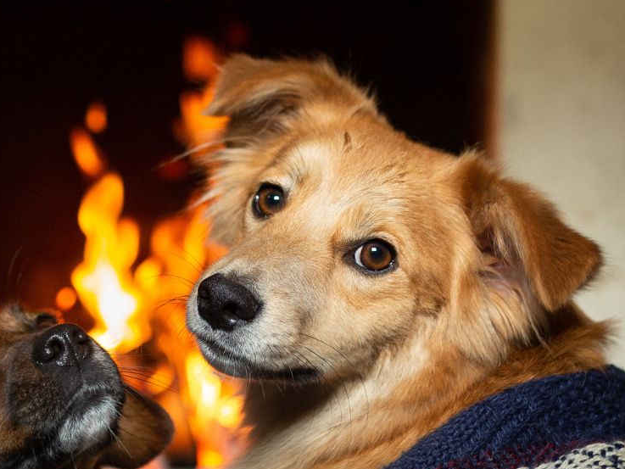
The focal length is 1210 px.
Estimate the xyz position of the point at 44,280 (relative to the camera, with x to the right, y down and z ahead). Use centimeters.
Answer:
(-64, 11, 283)

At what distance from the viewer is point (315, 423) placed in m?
1.51

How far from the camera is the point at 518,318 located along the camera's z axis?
1.46 meters

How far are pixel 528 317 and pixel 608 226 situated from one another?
116 cm

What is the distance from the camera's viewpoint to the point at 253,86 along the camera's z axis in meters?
1.75

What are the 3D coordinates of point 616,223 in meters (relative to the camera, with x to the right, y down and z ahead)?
(0.61, -0.02, 2.54)

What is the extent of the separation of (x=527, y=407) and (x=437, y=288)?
47cm

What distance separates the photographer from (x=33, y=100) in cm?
285

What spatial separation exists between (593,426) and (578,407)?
0.02m

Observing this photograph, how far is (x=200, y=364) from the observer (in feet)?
8.77

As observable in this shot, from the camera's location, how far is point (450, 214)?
1.54m

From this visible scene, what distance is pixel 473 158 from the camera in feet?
5.07

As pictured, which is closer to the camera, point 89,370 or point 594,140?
point 89,370

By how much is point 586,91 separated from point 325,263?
122 centimetres

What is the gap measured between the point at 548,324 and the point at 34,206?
5.50ft

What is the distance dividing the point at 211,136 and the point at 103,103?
878 mm

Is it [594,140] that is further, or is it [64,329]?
[594,140]

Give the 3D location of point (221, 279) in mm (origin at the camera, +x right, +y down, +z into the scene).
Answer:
(-109, 54, 1446)

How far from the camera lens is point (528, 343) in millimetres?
1446

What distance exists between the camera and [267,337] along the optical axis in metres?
1.45
